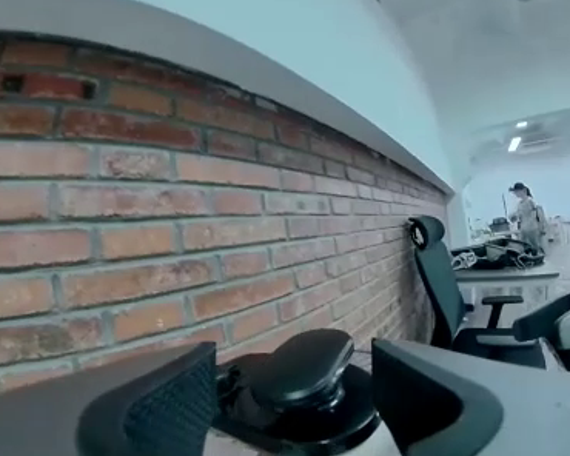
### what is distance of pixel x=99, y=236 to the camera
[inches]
10.8 in

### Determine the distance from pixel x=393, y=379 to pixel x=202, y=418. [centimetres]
7.2 cm

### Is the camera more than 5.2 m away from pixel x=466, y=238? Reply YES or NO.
NO

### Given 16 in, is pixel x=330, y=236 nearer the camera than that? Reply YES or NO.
NO

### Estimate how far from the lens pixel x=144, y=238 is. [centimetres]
31.8 cm

